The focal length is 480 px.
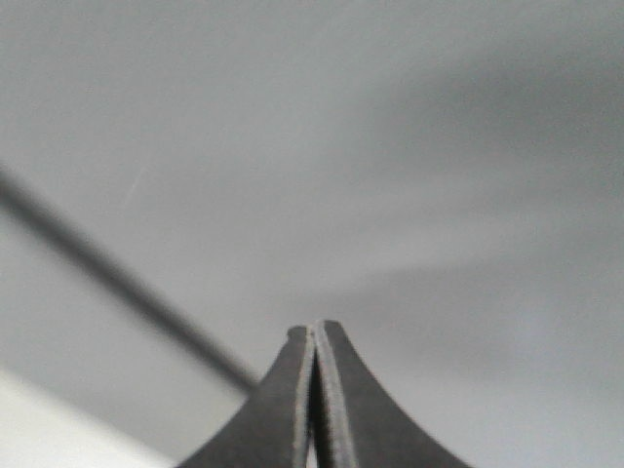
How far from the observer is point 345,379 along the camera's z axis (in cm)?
8.5

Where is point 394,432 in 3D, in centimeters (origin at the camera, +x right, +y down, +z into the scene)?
(1.1, 3.0, 7.0)

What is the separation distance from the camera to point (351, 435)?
69mm

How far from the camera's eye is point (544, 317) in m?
0.205

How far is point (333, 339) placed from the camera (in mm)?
105

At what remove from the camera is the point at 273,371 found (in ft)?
0.288

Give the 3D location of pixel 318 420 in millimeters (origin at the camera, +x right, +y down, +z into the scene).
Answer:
(0, 38, 93)

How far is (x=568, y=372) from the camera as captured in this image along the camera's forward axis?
21.1 cm

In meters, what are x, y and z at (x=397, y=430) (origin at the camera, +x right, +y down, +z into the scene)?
(0.012, 0.030, 0.070)

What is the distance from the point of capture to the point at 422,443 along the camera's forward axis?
0.221ft

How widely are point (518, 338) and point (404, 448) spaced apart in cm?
16.7

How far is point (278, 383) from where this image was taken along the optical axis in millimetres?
86

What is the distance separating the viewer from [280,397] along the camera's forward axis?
0.265 ft

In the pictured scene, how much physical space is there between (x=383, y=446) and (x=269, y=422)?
18 millimetres

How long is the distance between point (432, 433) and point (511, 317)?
2.99 inches
